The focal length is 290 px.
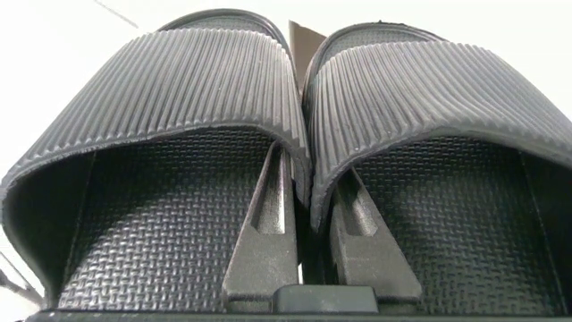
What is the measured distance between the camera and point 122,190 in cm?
14.4

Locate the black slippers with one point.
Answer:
(206,98)

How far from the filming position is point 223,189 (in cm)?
15.4

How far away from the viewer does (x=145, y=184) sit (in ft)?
0.484
